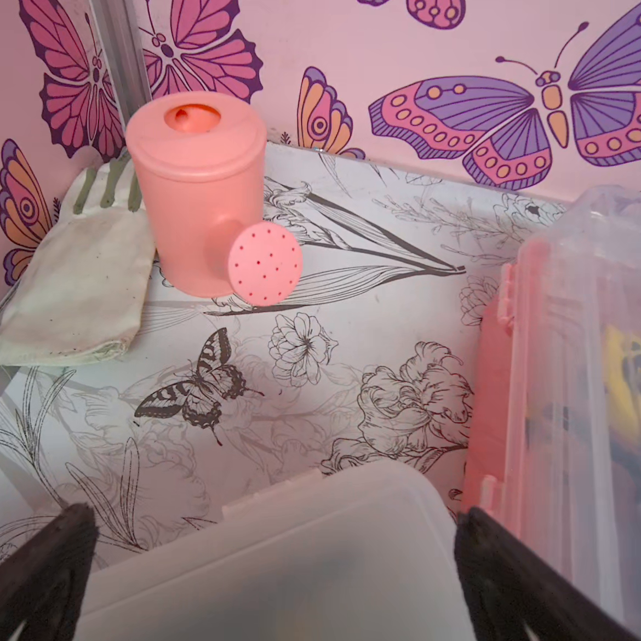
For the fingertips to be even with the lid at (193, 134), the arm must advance 20 centimetres.
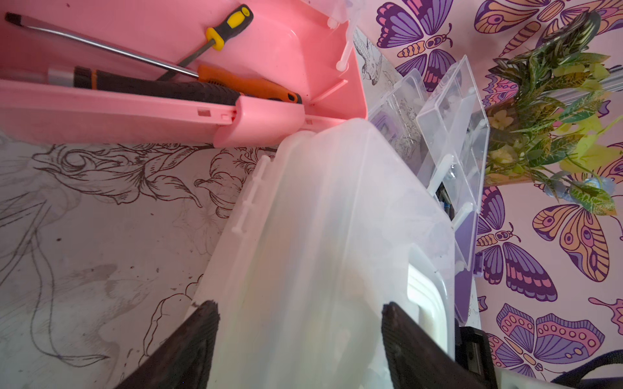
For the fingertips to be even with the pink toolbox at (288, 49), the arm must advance 25 centimetres.
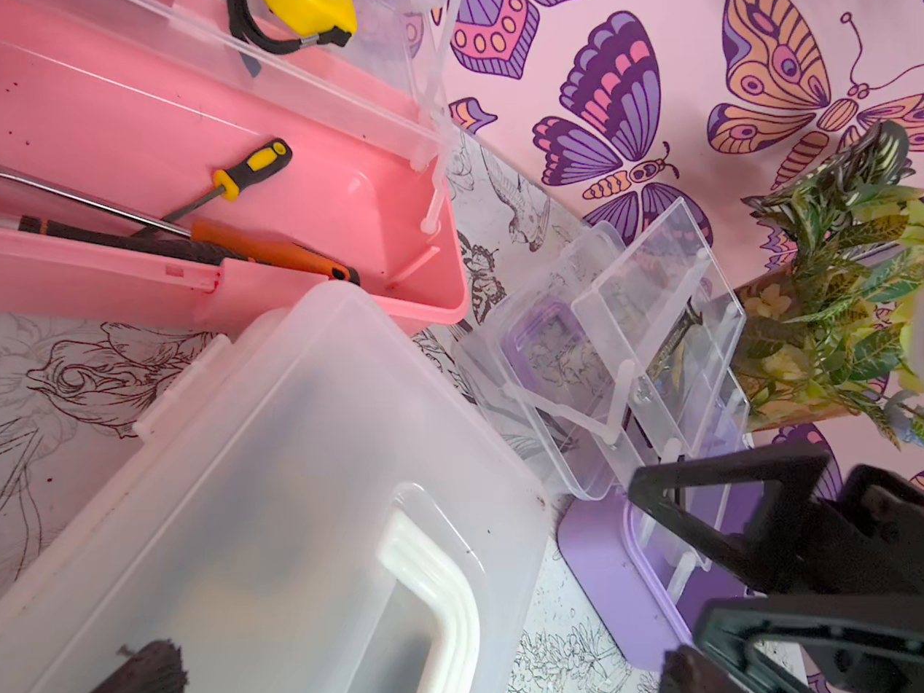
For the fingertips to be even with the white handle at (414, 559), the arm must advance 6 centimetres.
